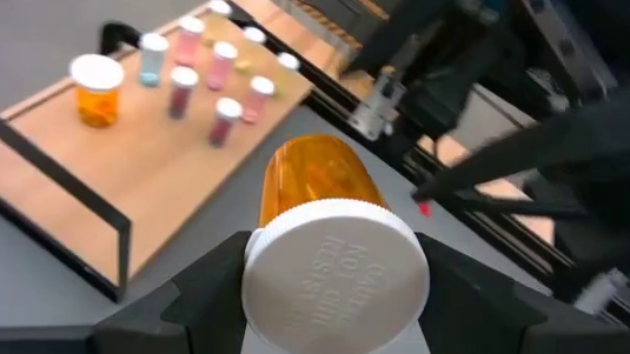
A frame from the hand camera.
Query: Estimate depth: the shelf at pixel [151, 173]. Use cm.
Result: 39.8
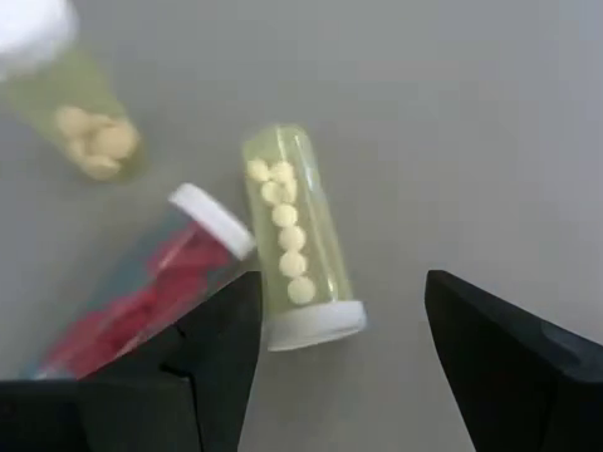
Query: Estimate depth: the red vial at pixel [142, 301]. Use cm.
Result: 10.9
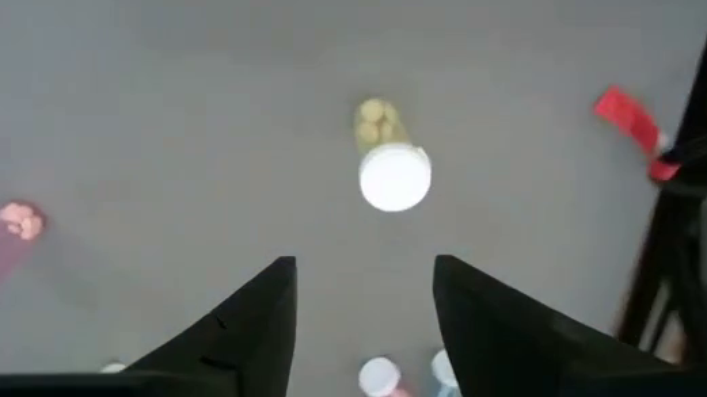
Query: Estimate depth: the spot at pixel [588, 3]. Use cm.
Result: 18.9
